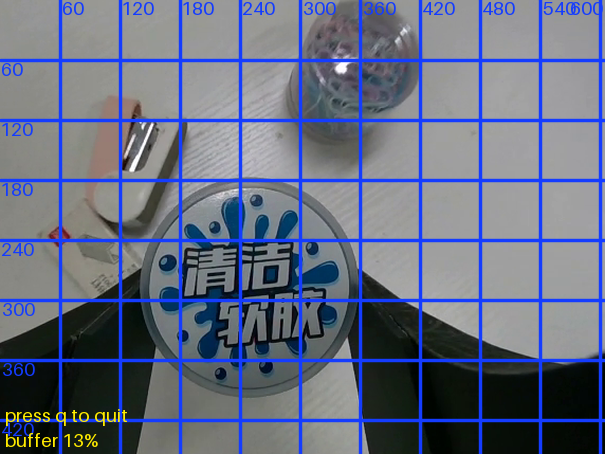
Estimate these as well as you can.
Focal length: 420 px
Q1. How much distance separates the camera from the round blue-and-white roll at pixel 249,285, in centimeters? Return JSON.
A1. {"value_cm": 11.1}

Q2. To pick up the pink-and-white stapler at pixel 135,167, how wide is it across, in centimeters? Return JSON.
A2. {"value_cm": 3.8}

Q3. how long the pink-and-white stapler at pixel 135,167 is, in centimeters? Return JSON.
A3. {"value_cm": 5.8}

